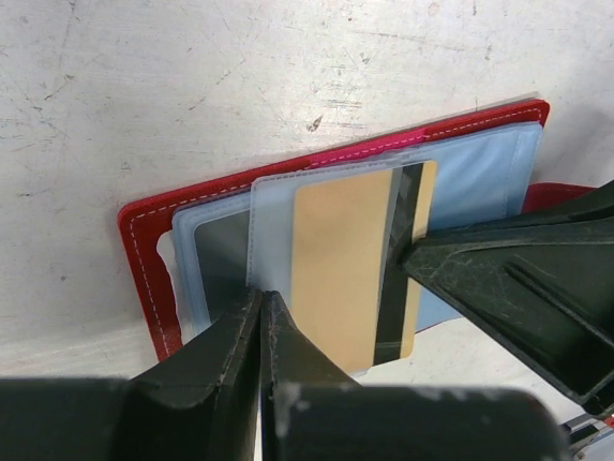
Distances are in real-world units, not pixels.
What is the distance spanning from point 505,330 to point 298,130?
0.106 meters

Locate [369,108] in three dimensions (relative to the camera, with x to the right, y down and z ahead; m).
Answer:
(0.019, -0.037, 0.145)

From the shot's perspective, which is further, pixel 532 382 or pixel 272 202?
pixel 532 382

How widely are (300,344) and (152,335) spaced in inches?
2.79

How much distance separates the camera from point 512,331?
173 millimetres

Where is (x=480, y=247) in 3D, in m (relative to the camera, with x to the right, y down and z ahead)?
(0.060, 0.006, 0.166)

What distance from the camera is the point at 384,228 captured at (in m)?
0.167

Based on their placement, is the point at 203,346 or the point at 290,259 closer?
the point at 203,346

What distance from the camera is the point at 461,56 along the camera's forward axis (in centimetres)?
15.3

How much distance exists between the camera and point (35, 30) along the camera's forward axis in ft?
0.300

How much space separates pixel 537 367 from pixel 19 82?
7.06 inches

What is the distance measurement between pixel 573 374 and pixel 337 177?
11.0cm

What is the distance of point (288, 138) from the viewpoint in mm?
136

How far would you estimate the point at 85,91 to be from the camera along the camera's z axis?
10.2cm

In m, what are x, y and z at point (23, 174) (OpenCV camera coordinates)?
(-0.066, -0.013, 0.104)

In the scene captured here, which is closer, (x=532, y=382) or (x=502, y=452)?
(x=502, y=452)

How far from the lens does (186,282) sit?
0.139 m

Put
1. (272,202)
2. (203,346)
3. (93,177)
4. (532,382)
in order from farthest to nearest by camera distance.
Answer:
(532,382)
(272,202)
(93,177)
(203,346)

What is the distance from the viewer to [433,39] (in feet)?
0.472

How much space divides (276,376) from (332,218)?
0.082 m

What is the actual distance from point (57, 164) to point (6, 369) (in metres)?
0.066

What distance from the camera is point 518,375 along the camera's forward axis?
1.093 feet

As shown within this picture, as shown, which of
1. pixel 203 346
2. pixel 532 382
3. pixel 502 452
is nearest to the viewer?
pixel 502 452
